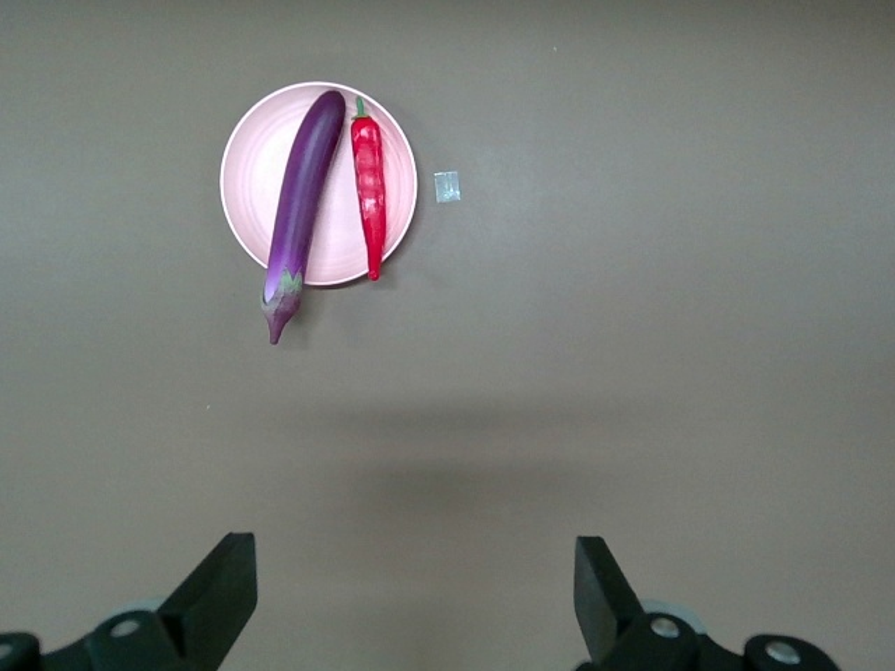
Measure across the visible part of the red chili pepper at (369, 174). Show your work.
Physical span ≈ 17.1 cm
Edges: (362, 100), (379, 274)
Apparent span = √((379 - 362)² + (274 - 100)²) = 175 px
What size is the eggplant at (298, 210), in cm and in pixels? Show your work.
Physical span ≈ 23.7 cm
Edges: (270, 329), (327, 92)
Apparent span = √((327 - 270)² + (329 - 92)²) = 244 px
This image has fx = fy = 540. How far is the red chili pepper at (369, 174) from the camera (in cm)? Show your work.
Distance from the camera = focal length × physical span / apparent span = 540 × 17.1 / 175 = 52.8 cm
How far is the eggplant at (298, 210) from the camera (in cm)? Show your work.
Distance from the camera = focal length × physical span / apparent span = 540 × 23.7 / 244 = 52.5 cm
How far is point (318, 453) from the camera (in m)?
0.589
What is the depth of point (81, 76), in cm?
55.7
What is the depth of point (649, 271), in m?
0.555
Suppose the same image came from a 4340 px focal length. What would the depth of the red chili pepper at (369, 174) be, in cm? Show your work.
Distance from the camera = focal length × physical span / apparent span = 4340 × 17.1 / 175 = 424.1 cm
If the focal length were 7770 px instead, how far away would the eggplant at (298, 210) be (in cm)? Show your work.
Distance from the camera = focal length × physical span / apparent span = 7770 × 23.7 / 244 = 754.7 cm
